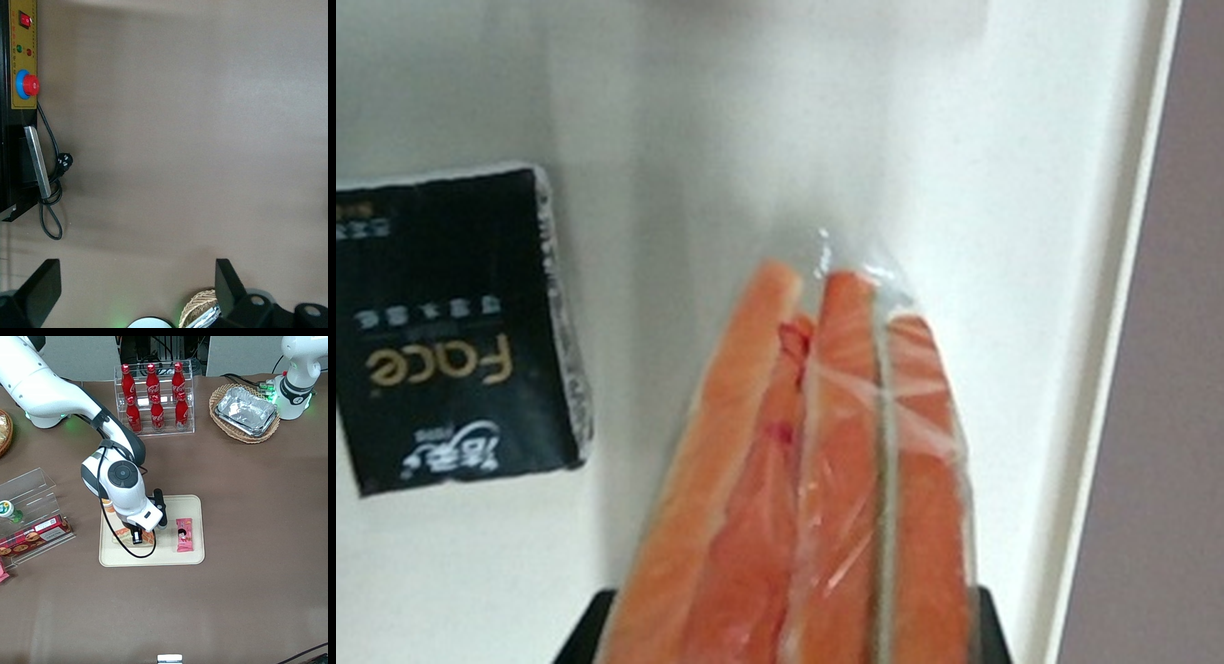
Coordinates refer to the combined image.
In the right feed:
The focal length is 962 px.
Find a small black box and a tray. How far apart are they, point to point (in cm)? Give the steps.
Small black box: at (448, 330), depth ≈ 21.6 cm
Tray: at (675, 70), depth ≈ 24.0 cm
Difference across the image ≈ 7.9 cm
Depth difference = 24.0 − 21.6 = 2.4 cm
Total distance = √(difference across the image² + depth difference²) = √(7.9² + 2.4²) = 8.3 cm
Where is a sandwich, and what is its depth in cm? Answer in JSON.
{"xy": [796, 546], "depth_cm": 12.9}
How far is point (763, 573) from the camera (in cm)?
12.4
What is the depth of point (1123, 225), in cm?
26.3
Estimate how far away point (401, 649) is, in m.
0.256
